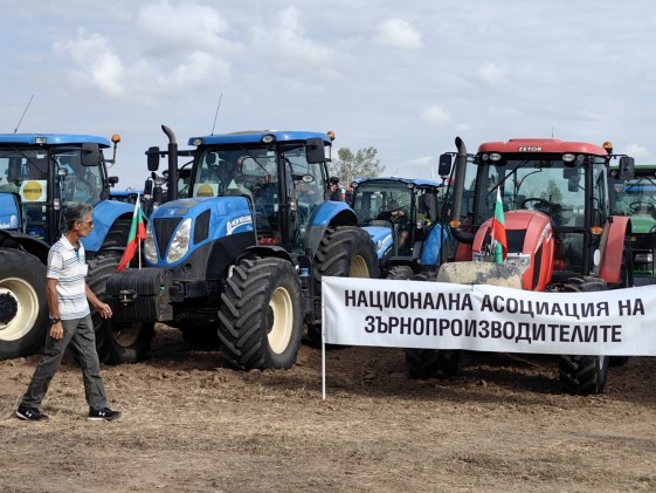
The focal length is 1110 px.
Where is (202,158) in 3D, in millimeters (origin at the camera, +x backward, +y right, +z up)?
(-12497, -1405, 985)

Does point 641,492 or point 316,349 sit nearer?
point 641,492

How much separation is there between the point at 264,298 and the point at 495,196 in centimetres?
262

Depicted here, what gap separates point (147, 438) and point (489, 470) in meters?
2.49

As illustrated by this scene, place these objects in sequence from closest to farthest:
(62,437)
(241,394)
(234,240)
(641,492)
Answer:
1. (641,492)
2. (62,437)
3. (241,394)
4. (234,240)

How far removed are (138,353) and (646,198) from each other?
31.1 feet

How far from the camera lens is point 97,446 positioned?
25.2ft

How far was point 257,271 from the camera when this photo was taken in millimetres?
10831

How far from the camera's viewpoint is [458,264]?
10080 millimetres

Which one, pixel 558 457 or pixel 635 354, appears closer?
pixel 558 457

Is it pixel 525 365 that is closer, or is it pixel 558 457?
pixel 558 457

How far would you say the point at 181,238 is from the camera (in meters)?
11.1

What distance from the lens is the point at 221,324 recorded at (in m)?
10.6

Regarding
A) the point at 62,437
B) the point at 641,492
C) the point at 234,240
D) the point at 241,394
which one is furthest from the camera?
the point at 234,240

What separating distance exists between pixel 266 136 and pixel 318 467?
568cm

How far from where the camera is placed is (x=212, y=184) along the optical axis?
1239 centimetres

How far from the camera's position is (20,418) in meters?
8.62

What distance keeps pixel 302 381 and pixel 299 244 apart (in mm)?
2336

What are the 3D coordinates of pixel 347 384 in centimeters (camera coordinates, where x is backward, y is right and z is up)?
(-1051, 19, -130)

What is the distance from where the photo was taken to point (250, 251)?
11385mm

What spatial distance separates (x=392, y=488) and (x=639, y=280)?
11.0m

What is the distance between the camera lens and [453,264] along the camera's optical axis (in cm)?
1013

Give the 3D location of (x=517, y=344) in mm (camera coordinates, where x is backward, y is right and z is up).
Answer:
(-9404, 1597, -828)
